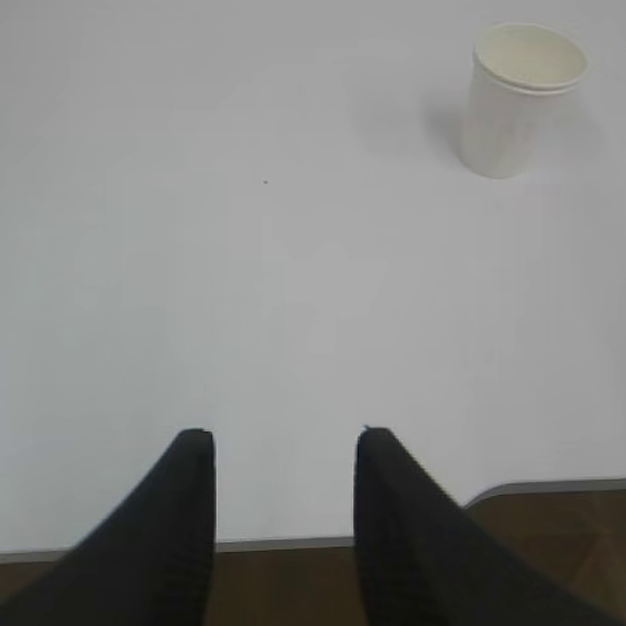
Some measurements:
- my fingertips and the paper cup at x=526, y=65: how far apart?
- 440 mm
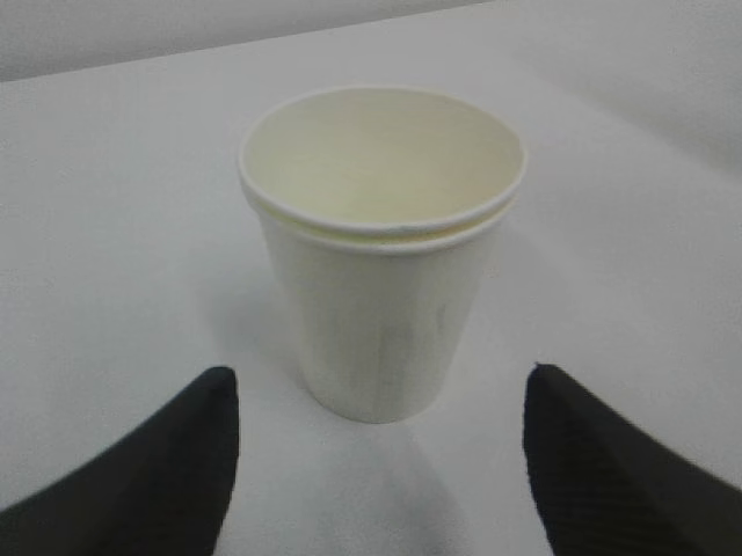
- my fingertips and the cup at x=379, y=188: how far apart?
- 73 mm
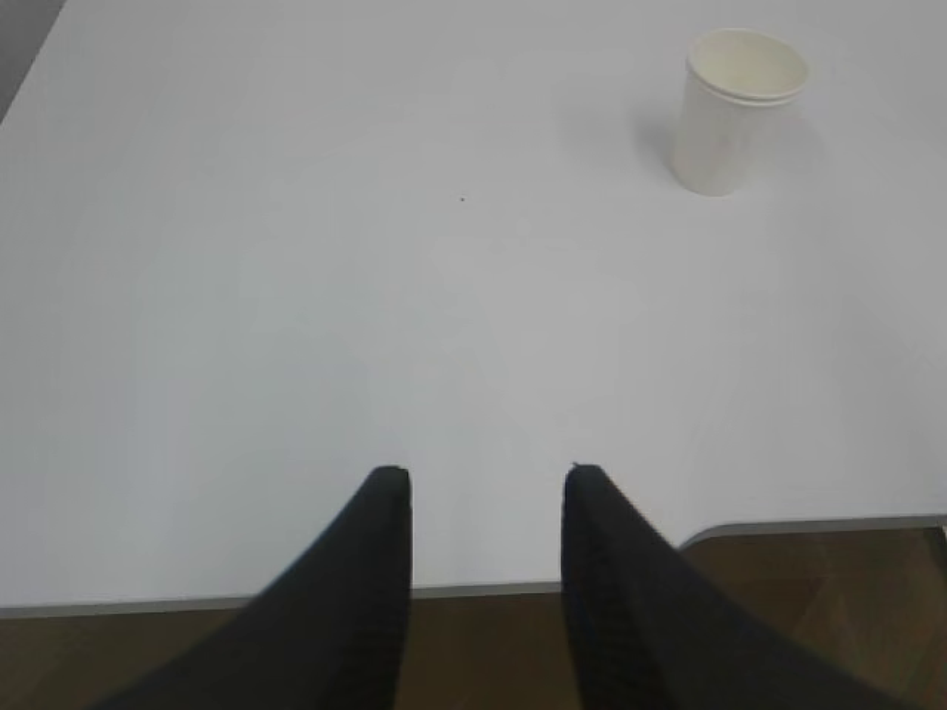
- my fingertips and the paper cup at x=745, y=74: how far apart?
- 441 mm
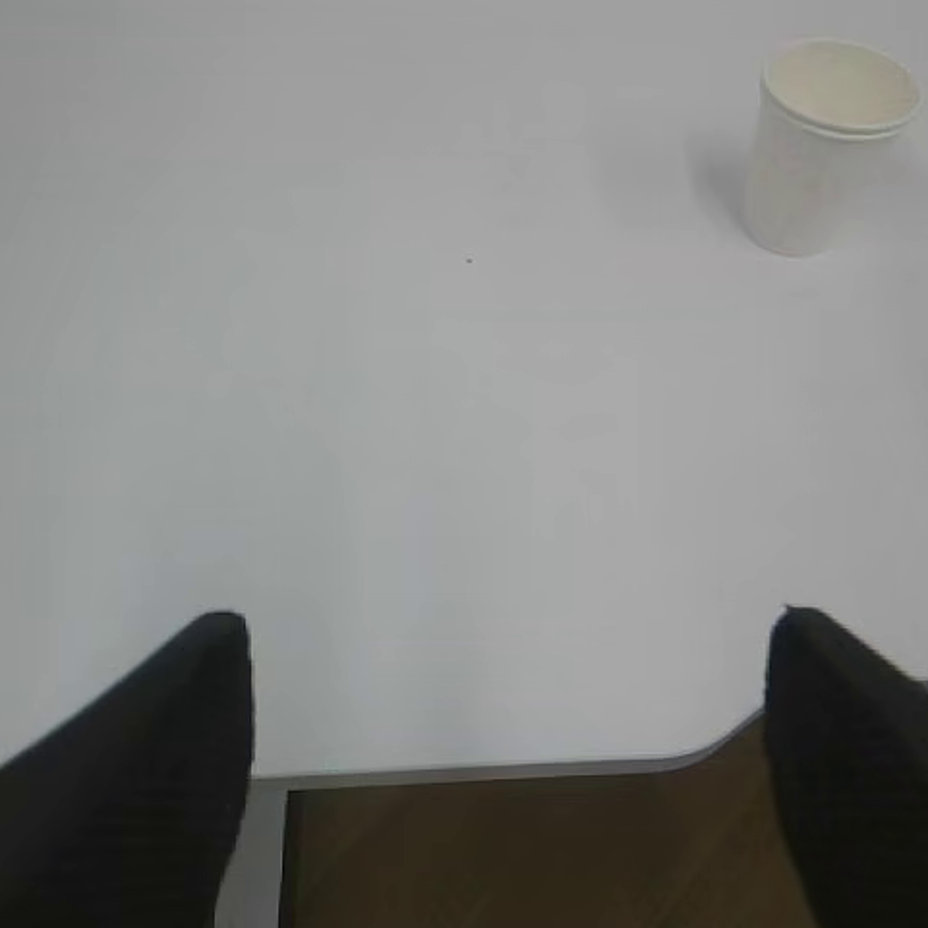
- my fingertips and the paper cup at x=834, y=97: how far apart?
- 440 mm
